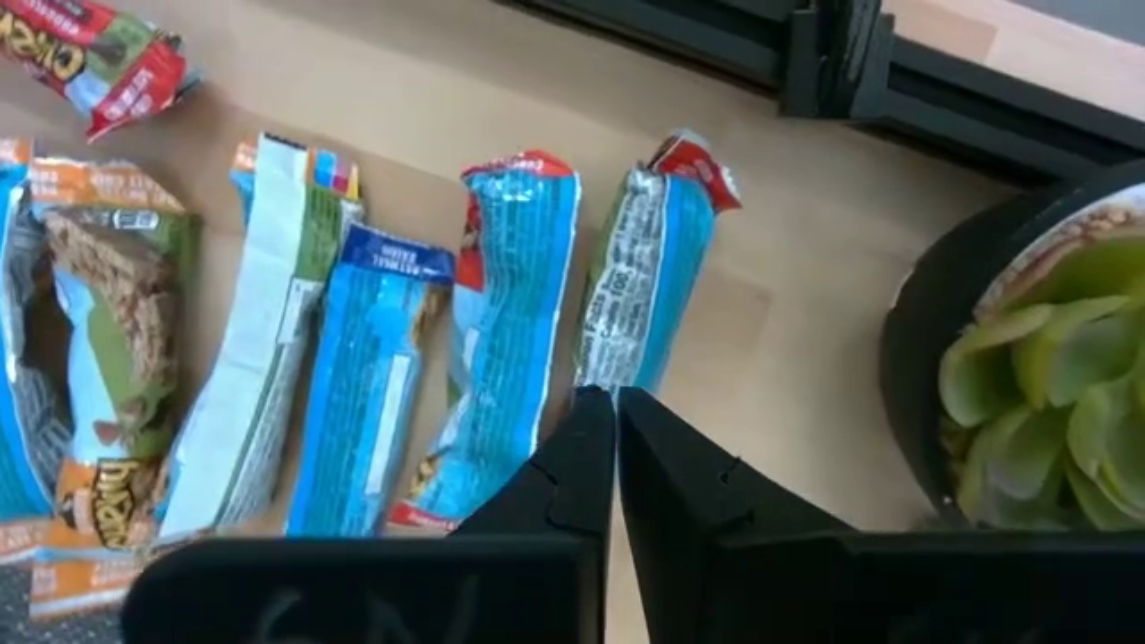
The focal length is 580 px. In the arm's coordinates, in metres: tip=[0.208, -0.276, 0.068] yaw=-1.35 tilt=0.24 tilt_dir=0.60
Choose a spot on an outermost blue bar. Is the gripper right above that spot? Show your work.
Outermost blue bar: at (648, 265)
Going straight down, the gripper lands at: (625, 361)
Offset right in the picture ≈ 0.006 m
Offset up in the picture ≈ 0.026 m
Picture right, in the arm's axes = (cos(yaw), sin(yaw)) = (cos(-1.35), sin(-1.35)) = (0.219, -0.976)
Picture up, in the arm's axes = (-sin(yaw), cos(yaw)) = (0.976, 0.219)
Move = offset right * picture right + offset up * picture up = 0.006 * (0.219, -0.976) + 0.026 * (0.976, 0.219) = (0.027, 0.000) m
Goal = tip + move = (0.208, -0.276) + (0.027, 0.000) = (0.235, -0.276) m
Distance to move = sqrt(0.027^2 + 0.000^2) = 0.027 m
Lined up (within 0.02 m)? 0.027 >= 0.02, so no
